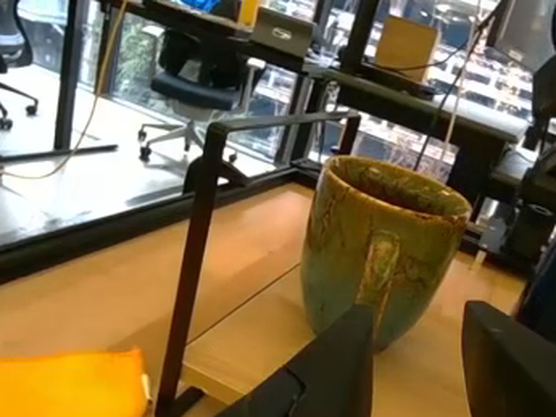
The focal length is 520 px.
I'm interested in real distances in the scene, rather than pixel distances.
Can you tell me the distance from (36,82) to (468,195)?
10.890 feet

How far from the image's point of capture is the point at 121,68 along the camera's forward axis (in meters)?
3.681

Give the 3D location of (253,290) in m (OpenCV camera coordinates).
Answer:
(-0.020, 0.074, 0.477)

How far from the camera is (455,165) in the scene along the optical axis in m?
1.114

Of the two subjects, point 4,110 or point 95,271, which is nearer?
point 95,271

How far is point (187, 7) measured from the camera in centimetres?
238.6

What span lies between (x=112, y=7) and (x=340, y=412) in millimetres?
2579

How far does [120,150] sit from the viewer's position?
332.1cm

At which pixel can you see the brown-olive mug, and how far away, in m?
(381,248), 0.286 m

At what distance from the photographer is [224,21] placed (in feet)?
7.303

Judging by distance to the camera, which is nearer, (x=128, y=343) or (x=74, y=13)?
(x=128, y=343)

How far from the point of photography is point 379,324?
316 millimetres

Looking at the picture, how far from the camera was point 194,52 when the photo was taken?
3360 mm

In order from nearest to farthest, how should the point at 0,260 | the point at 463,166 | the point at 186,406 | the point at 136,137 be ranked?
the point at 186,406 < the point at 0,260 < the point at 463,166 < the point at 136,137

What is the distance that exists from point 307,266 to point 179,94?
3.018m

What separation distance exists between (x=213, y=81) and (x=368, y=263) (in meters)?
3.214

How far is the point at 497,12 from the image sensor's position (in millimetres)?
891

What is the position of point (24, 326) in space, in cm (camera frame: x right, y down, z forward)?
(-16.1, 7.7, 36.6)
